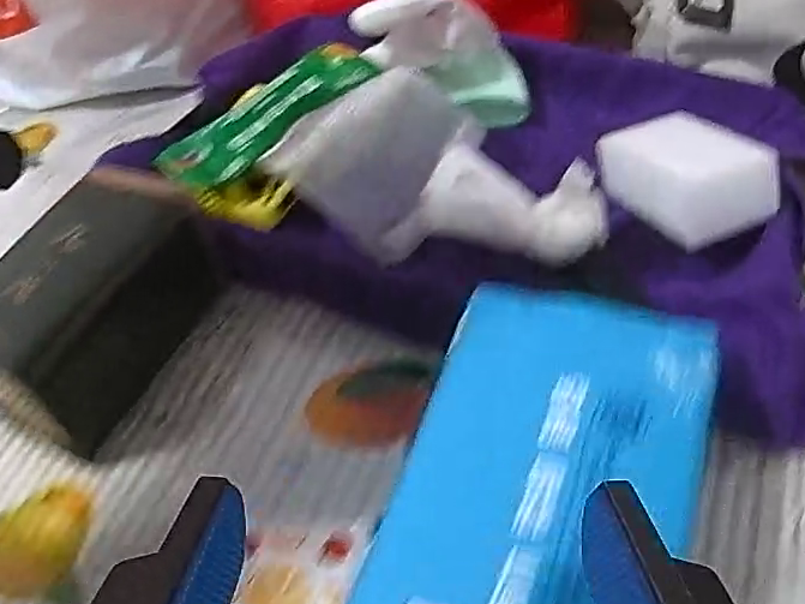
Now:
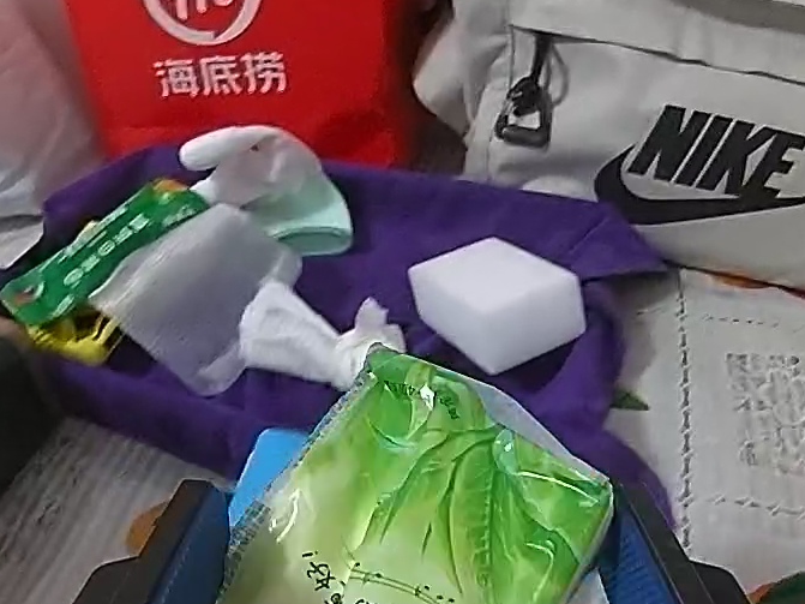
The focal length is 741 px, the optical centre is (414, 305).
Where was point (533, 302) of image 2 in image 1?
[732, 177]
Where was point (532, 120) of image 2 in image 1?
[714, 1]
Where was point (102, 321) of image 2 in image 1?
[274, 184]
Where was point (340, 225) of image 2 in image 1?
[516, 96]
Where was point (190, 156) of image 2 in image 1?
[362, 21]
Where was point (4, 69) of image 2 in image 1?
out of view
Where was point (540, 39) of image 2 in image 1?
out of view
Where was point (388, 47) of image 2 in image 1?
out of view
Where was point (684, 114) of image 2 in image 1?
out of view
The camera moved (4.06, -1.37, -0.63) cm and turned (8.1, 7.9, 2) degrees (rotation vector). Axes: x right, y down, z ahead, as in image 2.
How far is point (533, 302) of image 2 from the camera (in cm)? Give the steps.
Same point in image 1: (732, 177)
Lens distortion: too large to triangulate
Estimated depth ≈ 31.1 cm
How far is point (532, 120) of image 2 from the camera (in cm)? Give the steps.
Same point in image 1: (714, 1)
Lens distortion: too large to triangulate
Estimated depth ≈ 40.2 cm
